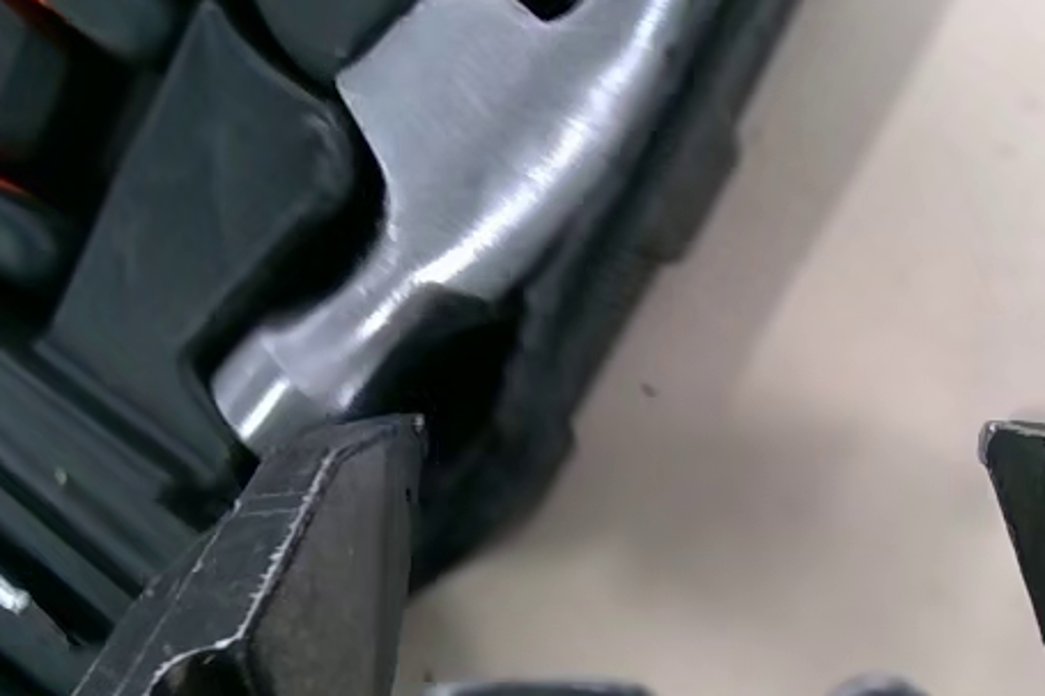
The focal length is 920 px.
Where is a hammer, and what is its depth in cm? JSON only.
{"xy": [499, 175], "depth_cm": 10.4}
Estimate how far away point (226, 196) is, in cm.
11.3
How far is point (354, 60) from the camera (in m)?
0.11
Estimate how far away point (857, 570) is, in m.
0.11
